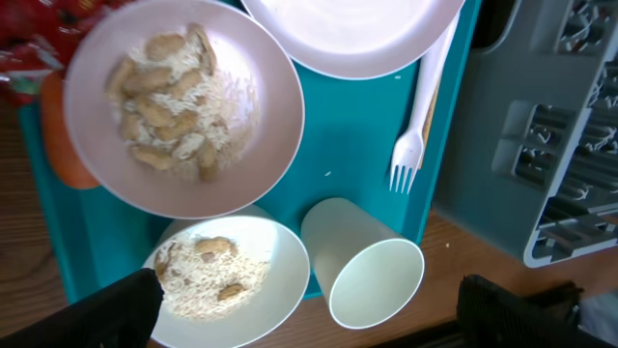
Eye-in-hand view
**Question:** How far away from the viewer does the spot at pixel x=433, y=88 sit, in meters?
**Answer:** 0.26 meters

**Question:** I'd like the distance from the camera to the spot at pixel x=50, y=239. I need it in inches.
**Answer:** 8 inches

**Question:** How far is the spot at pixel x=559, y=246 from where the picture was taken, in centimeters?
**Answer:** 29 centimeters

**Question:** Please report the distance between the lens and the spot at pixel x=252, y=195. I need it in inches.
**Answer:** 8 inches

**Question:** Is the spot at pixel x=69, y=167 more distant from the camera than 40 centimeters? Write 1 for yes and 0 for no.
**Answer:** 0

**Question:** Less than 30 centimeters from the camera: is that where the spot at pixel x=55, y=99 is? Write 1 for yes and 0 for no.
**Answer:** 1

